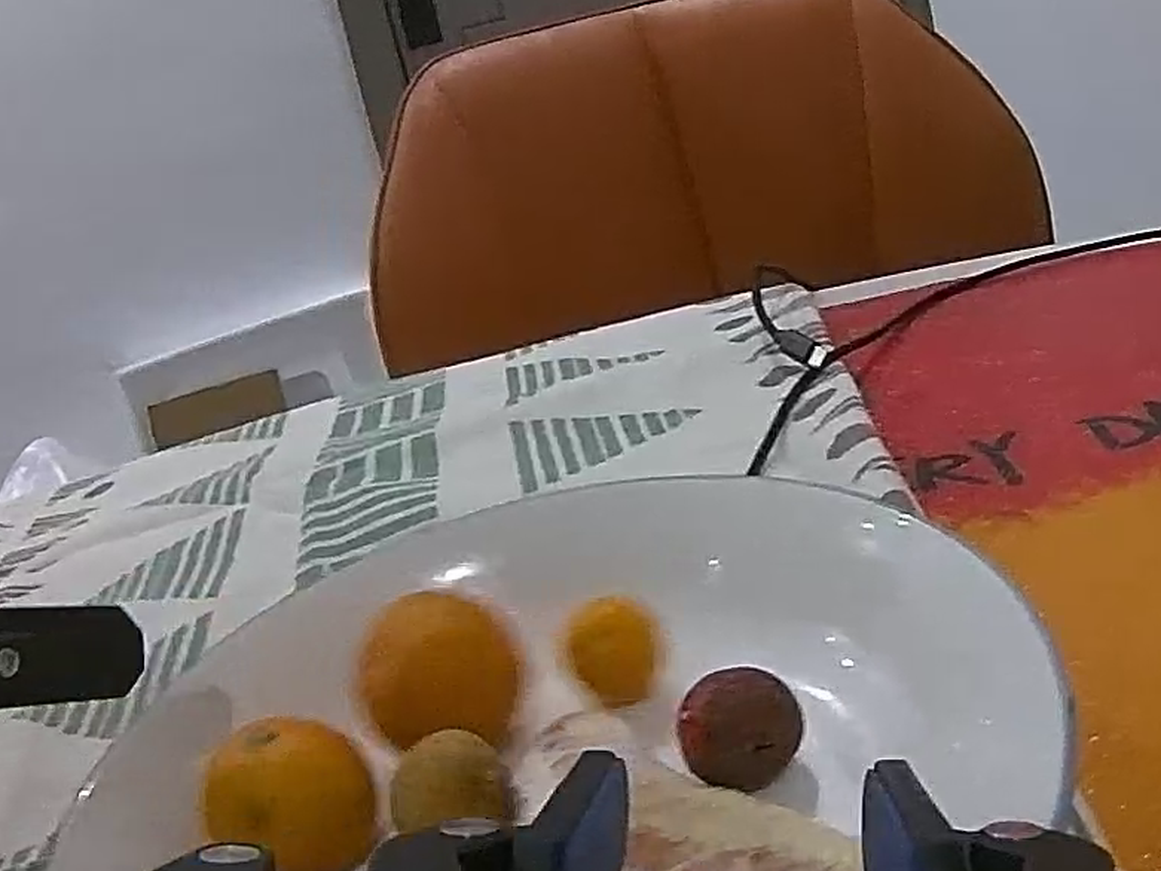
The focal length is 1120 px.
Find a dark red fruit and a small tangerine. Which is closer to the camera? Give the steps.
Dark red fruit: pixel (739, 727), depth ≈ 21.6 cm
Small tangerine: pixel (614, 650), depth ≈ 24.4 cm
Compare the depths: 21.6 < 24.4
Answer: dark red fruit
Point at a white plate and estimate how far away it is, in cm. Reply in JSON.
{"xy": [856, 558], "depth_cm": 24.7}
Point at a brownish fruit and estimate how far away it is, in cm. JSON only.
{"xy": [449, 782], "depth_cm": 21.2}
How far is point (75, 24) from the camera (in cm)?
139.5
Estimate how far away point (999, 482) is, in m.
0.343
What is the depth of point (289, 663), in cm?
26.1
